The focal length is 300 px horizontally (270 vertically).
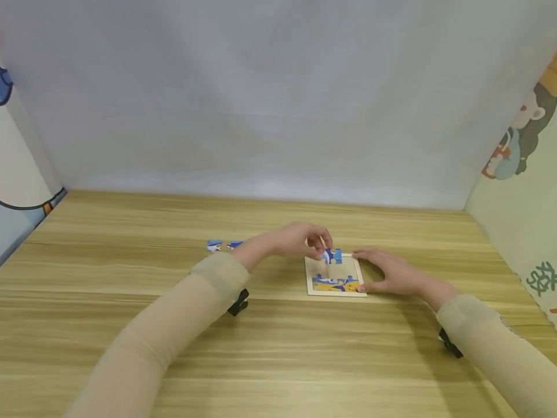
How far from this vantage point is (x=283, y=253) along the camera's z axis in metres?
0.477

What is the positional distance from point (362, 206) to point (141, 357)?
1.908ft

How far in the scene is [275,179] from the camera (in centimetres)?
72.1

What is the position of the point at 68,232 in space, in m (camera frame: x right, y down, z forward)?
(-0.442, 0.055, 0.621)

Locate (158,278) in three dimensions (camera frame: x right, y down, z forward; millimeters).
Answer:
(-213, 137, 525)

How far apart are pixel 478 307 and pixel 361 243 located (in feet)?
0.851

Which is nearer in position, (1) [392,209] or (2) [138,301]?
(2) [138,301]

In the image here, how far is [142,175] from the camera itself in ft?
2.294

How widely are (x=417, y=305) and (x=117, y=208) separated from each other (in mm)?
669

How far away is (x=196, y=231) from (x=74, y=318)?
0.269 meters

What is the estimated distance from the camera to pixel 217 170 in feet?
2.315

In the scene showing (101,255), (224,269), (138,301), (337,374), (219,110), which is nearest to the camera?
(224,269)

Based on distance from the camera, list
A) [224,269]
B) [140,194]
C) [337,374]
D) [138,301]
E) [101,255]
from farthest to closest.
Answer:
[140,194] → [101,255] → [138,301] → [337,374] → [224,269]

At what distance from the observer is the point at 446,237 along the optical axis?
0.679m

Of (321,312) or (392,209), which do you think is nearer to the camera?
(321,312)

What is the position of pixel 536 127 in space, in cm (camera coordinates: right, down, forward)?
(50.2, -17.6, 57.6)

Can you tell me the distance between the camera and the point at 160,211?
0.691 meters

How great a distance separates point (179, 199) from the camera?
72.7cm

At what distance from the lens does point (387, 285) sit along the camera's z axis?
52.5 cm

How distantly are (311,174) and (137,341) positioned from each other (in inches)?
20.85

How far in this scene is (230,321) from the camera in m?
0.487

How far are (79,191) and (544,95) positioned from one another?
40.13 inches
